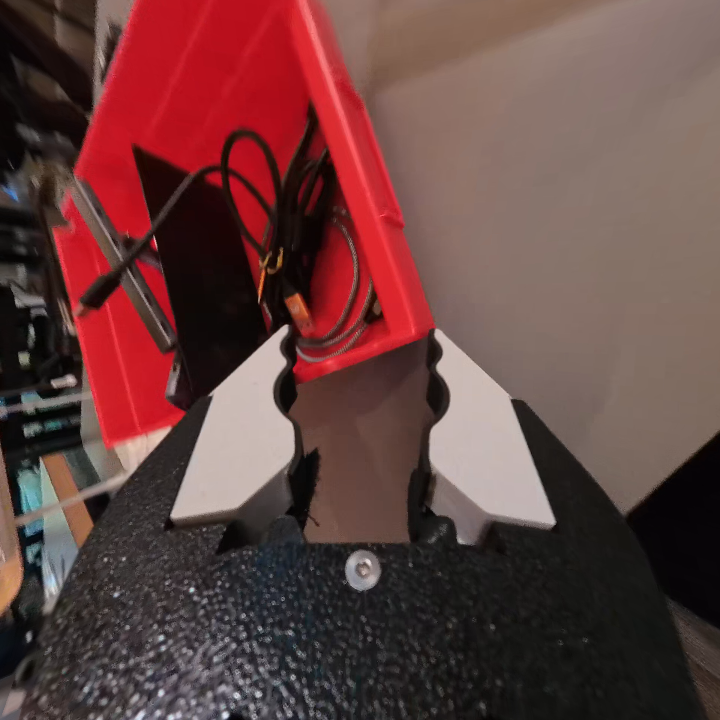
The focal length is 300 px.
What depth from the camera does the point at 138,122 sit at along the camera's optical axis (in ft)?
0.698

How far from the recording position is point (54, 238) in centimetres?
25.5

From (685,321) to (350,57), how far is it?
0.248 meters

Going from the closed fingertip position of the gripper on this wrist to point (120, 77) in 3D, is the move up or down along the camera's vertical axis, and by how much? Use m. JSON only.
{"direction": "up", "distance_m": 0.160}

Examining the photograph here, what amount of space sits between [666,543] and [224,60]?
17.88 inches

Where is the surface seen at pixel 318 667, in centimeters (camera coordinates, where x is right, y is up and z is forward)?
(-0.5, -4.1, 4.0)

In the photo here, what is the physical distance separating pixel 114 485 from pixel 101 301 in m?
0.440

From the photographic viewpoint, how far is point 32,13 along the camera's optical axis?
2.264 meters

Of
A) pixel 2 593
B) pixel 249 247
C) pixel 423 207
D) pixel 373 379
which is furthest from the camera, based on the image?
pixel 2 593

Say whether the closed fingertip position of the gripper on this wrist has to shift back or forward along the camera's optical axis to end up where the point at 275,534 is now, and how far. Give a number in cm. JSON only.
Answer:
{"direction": "back", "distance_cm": 9.4}

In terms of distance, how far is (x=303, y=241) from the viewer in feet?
0.717

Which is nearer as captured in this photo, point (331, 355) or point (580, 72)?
point (580, 72)

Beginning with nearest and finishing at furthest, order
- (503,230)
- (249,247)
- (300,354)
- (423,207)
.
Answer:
(503,230) → (423,207) → (300,354) → (249,247)

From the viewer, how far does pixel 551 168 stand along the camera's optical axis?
14.8 cm

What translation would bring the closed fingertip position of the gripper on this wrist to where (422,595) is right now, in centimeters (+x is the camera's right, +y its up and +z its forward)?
(0.9, -5.2, -10.5)

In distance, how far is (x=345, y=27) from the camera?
0.665 ft

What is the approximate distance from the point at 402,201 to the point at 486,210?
0.177 ft

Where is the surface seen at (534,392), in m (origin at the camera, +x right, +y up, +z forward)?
(0.095, -0.017, 0.164)

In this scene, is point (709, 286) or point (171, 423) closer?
point (709, 286)

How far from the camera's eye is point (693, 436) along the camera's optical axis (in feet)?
0.429

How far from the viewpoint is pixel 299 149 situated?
7.80 inches

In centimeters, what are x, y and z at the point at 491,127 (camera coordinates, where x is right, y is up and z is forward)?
(7.0, 12.4, 16.1)

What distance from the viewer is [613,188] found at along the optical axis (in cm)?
13.6

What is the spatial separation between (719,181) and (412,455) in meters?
0.196

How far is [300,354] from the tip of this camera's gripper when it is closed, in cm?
10.5

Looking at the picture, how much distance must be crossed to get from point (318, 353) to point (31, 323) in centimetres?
261.3

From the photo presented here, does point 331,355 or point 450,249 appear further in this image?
point 331,355
